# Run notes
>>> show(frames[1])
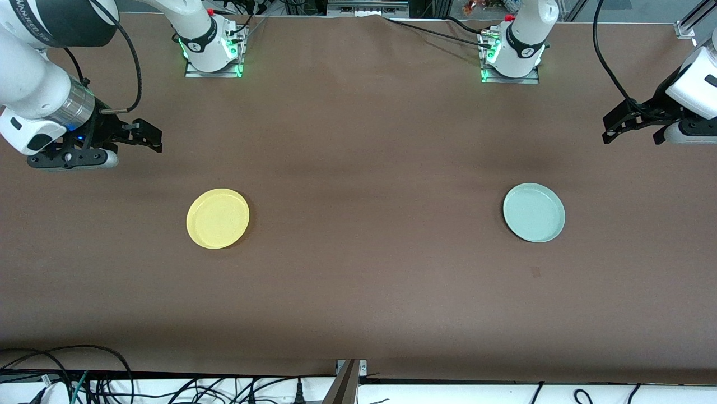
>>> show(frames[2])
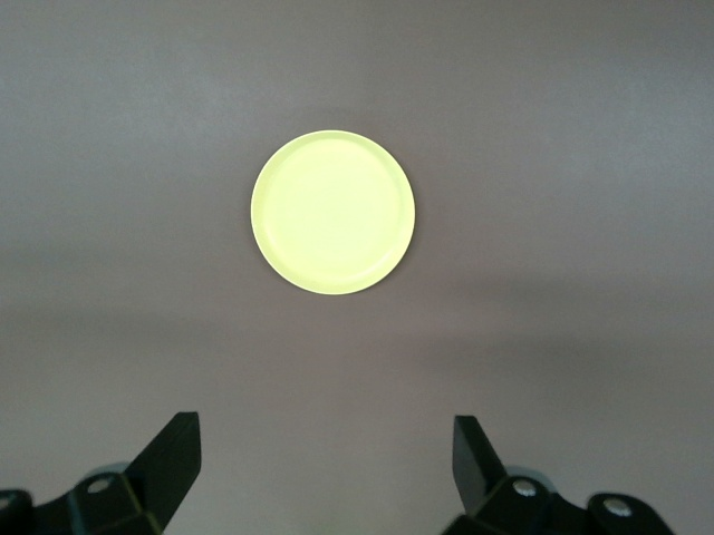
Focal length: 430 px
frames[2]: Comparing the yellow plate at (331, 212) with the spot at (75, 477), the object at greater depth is the spot at (75, 477).
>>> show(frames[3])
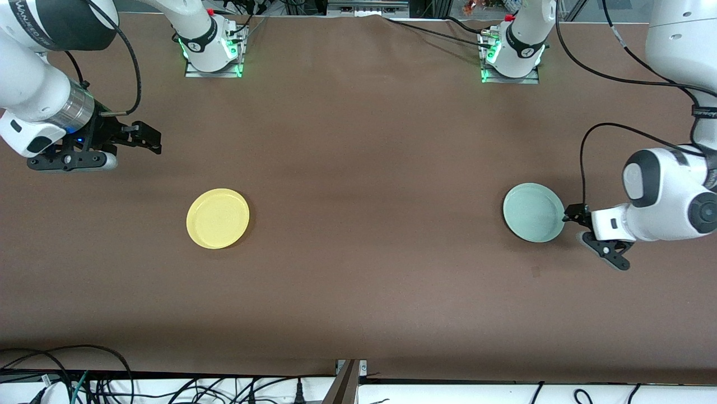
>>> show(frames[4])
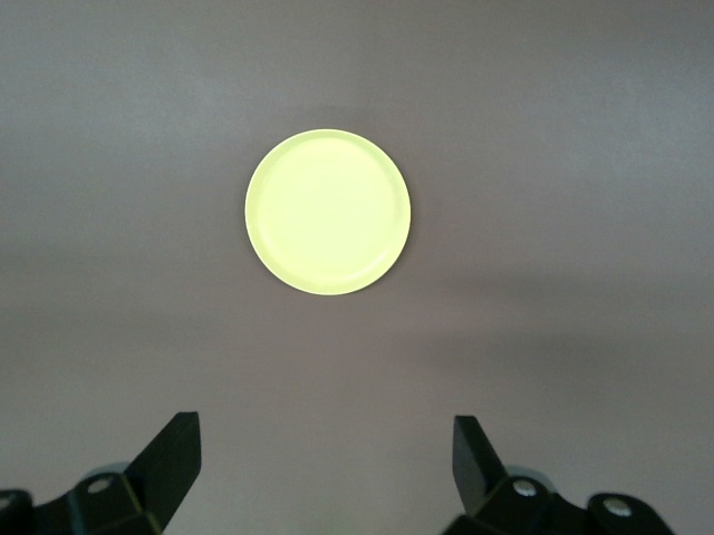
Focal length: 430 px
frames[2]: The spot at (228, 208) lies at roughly 20.1 in from the camera.
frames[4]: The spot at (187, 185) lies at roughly 19.7 in from the camera.
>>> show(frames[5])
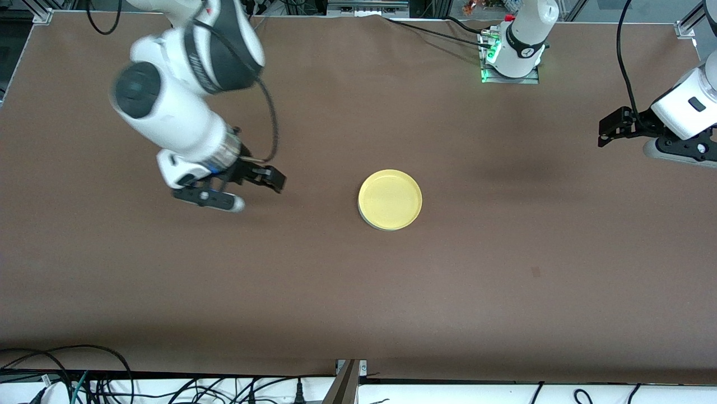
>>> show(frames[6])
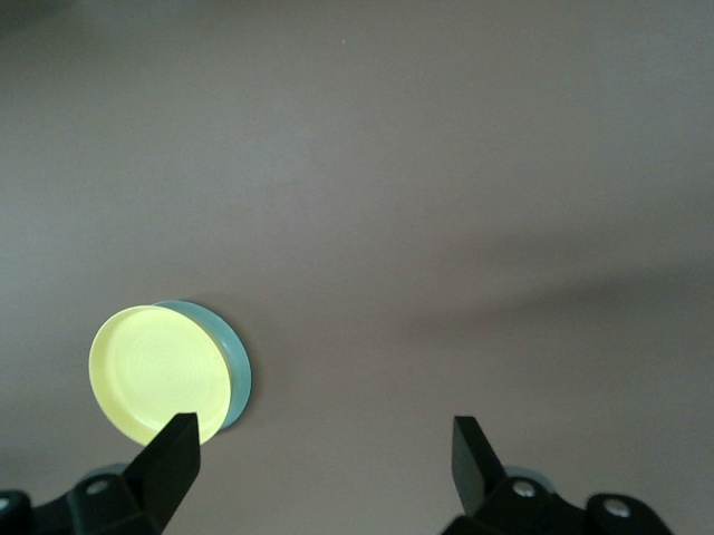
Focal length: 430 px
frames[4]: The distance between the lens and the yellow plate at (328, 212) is 19.6 in.
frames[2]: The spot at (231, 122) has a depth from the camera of 19.3 in.
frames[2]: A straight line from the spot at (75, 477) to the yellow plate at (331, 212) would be 19.9 in long.
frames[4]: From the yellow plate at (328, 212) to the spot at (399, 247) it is 3.6 in.
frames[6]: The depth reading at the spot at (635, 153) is 16.4 in.
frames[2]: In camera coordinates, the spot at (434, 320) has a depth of 20.8 in.
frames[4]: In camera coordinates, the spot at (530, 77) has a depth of 18.4 in.
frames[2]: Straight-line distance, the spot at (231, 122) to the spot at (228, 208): 3.9 in.
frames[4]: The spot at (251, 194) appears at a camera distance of 19.1 in.
